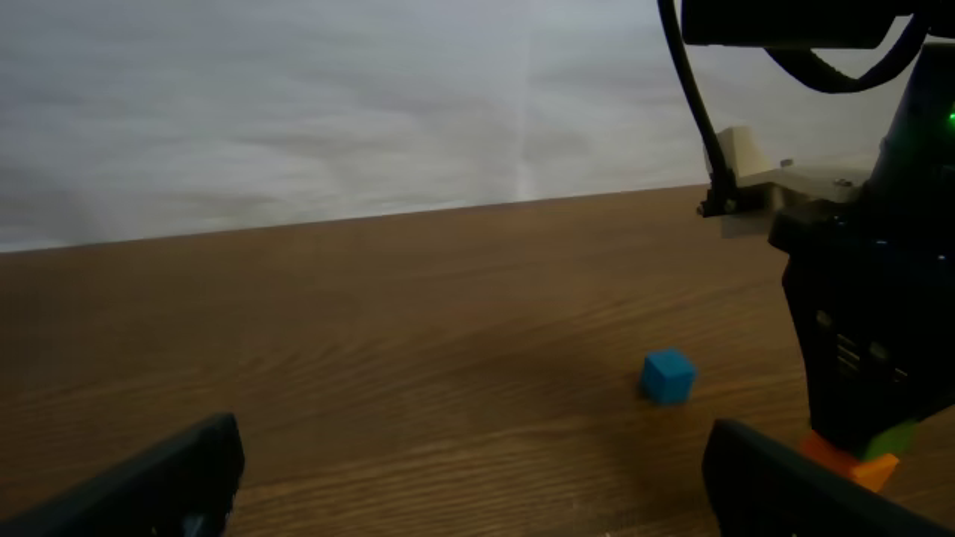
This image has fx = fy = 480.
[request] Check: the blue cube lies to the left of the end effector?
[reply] No.
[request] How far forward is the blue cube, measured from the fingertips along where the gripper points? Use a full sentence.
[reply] The fingertips would draw level with the blue cube after a forward move of 20.4 cm.
